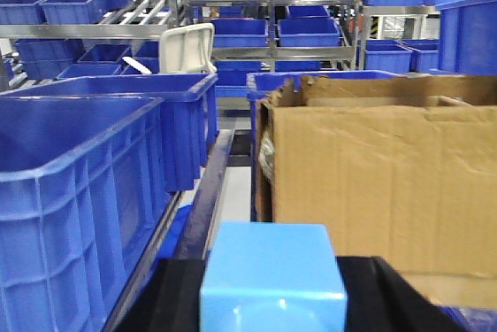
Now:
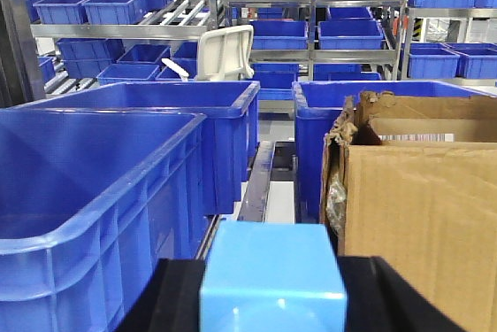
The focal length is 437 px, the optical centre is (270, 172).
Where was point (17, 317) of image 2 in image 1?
[11, 236]
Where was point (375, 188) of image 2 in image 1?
[296, 141]
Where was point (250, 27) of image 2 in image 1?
[211, 26]
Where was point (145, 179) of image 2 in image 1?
[109, 142]
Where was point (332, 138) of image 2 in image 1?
[262, 103]
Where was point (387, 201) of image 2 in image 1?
[306, 151]
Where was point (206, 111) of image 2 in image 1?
[164, 95]
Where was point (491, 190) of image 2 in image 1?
[382, 139]
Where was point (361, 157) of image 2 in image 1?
[283, 116]
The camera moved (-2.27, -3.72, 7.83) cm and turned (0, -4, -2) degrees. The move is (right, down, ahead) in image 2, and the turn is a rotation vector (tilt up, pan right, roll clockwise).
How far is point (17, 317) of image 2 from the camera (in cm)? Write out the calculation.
In image 1: (11, 236)
Lens distortion: small
Without the rotation = (11, 236) rotated by (0, 4, 2) degrees = (49, 225)
Disparity in y = 225 - 317 = -92 px
Pixels from centre = 225 - 172 = 53 px
Depth = (focal length × move down - pixels from centre × move ahead) / disparity = (437 × (-3.72) - 53 × 7.83) / (-92) = (-1625.64 - 414.99) / (-92) = -2040.63 / (-92) = 22.2 cm
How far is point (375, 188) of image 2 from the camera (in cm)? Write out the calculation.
In image 1: (296, 141)
Lens distortion: small
Without the rotation = (296, 141) rotated by (0, 4, 2) degrees = (328, 142)
Disparity in x = 328 - 375 = -47 px
Pixels from centre = 328 - 270 = 58 px
Depth = (focal length × move right - pixels from centre × move ahead) / disparity = (437 × (-2.27) - 58 × 7.83) / (-47) = (-991.99 - 454.14) / (-47) = -1446.13 / (-47) = 30.8 cm
